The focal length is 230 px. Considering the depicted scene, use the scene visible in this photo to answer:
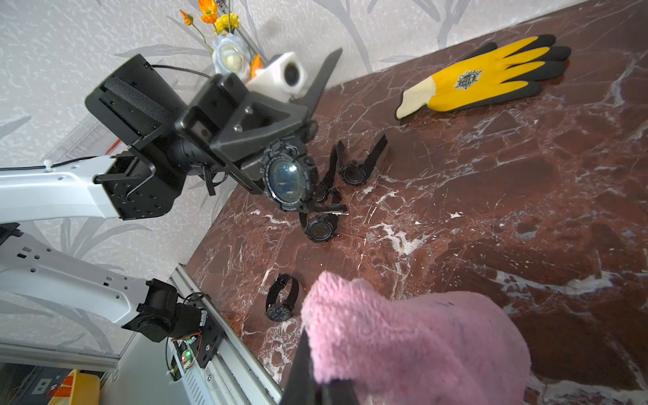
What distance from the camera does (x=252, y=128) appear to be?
20.7cm

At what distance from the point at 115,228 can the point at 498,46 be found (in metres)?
1.016

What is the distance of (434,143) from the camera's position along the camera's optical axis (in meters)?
0.401

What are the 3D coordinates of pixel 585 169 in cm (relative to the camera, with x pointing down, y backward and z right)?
(-3.6, -25.8, 30.6)

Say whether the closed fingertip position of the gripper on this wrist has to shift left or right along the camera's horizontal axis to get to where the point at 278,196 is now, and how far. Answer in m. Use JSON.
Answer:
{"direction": "left", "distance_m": 0.033}

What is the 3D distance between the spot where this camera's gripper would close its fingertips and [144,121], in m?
0.249

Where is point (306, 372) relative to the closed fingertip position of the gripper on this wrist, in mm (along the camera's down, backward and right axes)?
(-4, 28, -4)

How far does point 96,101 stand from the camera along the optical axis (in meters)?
0.214

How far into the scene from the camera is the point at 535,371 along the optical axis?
20.5 centimetres

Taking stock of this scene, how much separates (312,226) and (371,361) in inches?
13.55

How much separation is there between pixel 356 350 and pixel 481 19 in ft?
2.166

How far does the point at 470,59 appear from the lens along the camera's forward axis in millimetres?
407

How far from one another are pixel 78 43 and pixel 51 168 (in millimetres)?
541

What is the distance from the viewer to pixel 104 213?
0.266 metres

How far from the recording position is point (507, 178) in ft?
0.988

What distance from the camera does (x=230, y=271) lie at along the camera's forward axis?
0.571 metres

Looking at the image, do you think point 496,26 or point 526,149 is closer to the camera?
point 526,149

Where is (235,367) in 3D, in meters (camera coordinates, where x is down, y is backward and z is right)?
(0.271, -0.406, -0.144)

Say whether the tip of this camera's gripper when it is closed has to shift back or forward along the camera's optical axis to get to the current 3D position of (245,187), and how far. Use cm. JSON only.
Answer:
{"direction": "forward", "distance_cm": 14.5}

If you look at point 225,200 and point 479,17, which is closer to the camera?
point 479,17

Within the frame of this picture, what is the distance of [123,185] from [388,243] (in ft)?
1.155

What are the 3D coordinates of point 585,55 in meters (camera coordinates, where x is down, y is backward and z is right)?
(-0.197, -0.323, 0.382)

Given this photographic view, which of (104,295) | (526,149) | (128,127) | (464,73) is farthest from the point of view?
(464,73)

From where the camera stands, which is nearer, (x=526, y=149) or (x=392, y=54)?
(x=526, y=149)

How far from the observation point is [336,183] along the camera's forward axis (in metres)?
0.503

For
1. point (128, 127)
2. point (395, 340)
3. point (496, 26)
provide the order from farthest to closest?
point (496, 26)
point (128, 127)
point (395, 340)

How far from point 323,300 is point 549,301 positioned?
0.274 m
